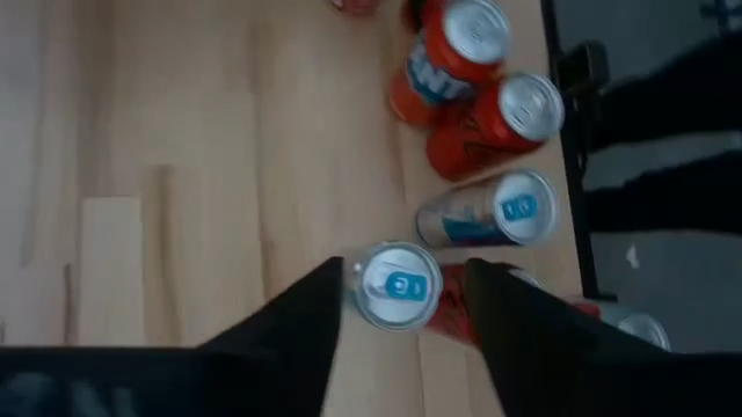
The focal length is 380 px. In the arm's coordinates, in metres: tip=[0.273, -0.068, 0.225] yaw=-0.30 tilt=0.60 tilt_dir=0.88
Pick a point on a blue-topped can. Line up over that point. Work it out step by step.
Blue-topped can: pixel (395, 284)
Going straight down, the gripper lands at: (319, 286)
Gap right in the picture ≈ 0.029 m
Gap up in the picture ≈ 0.000 m
Picture right, in the arm's axes = (cos(yaw), sin(yaw)) = (cos(-0.30), sin(-0.30)) = (0.955, -0.296)
Picture up, in the arm's axes = (-sin(yaw), cos(yaw)) = (0.296, 0.955)
Move = gap right × picture right + gap up × picture up = 0.029 × (0.955, -0.296) + 0.000 × (0.296, 0.955) = (0.028, -0.009) m
Goal = tip + move = (0.273, -0.068) + (0.028, -0.009) = (0.301, -0.077) m
Length of the move = √(0.028² + (-0.009)²) = 0.029 m
Lined up before moving (within 0.02 m)? 0.029 ≥ 0.02, so no
